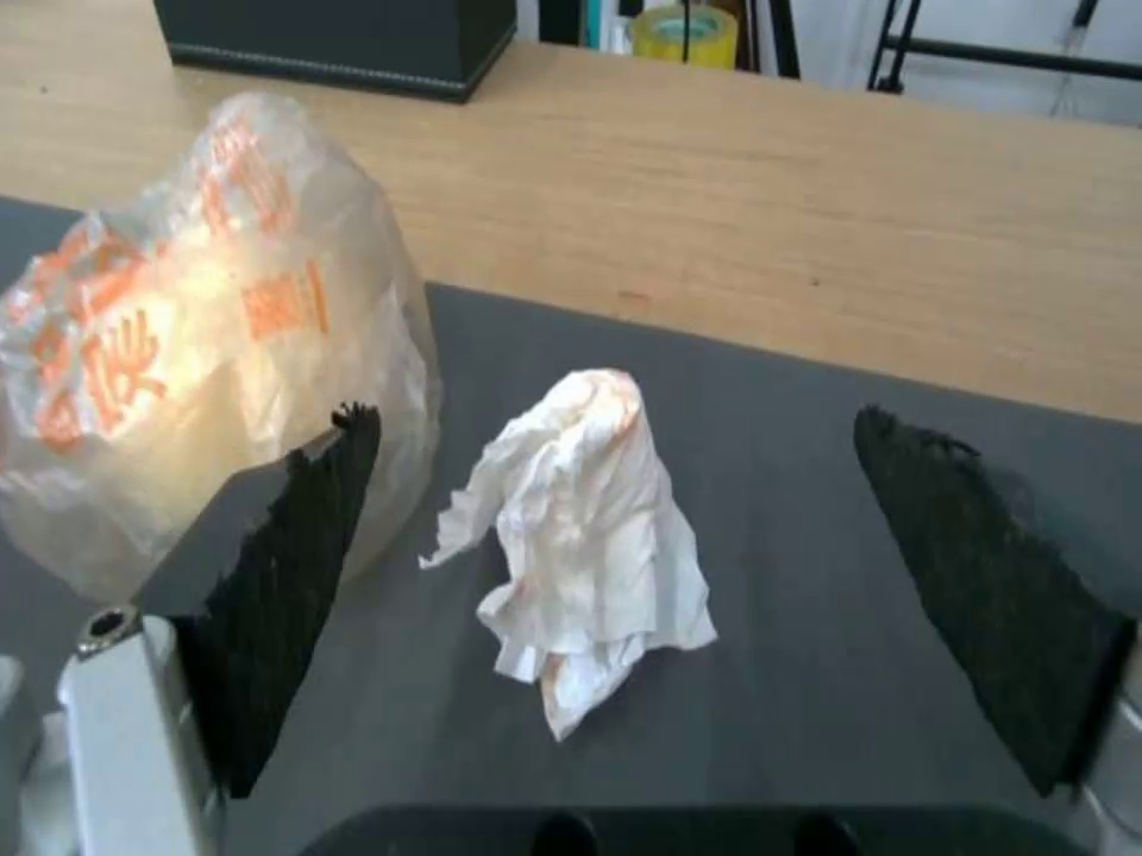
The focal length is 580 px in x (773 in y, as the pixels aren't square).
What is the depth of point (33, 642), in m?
0.127
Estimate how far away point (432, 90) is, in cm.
33.6
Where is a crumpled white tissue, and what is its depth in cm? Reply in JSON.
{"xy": [588, 536], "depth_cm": 12.4}
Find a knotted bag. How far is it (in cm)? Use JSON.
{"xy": [202, 346], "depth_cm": 11.5}
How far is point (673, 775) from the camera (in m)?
0.118
